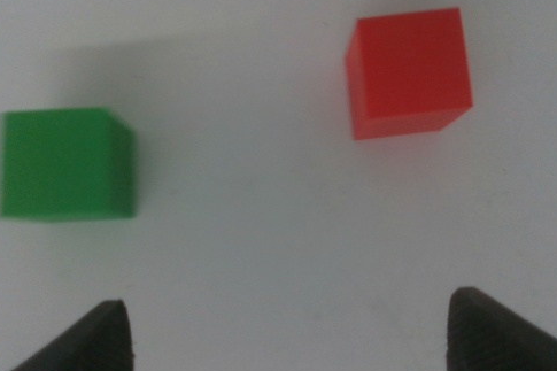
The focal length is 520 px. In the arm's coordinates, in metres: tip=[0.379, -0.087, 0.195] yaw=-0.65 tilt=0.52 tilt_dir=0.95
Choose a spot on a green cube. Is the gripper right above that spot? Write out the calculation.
Green cube: at (67, 180)
Going straight down, the gripper lands at: (296, 295)
Error right in the image ≈ -0.104 m
Error up in the image ≈ 0.059 m
Image right, in the arm's axes = (cos(yaw), sin(yaw)) = (cos(-0.65), sin(-0.65)) = (0.796, -0.605)
Image up, in the arm's axes = (-sin(yaw), cos(yaw)) = (0.605, 0.796)
Move = error right × image right + error up × image up = -0.104 × (0.796, -0.605) + 0.059 × (0.605, 0.796) = (-0.047, 0.110) m
New position = tip + move = (0.379, -0.087) + (-0.047, 0.110) = (0.332, 0.023) m
Length of the move = √((-0.047)² + 0.110²) = 0.120 m
Lined up (within 0.02 m)? 0.120 ≥ 0.02, so no
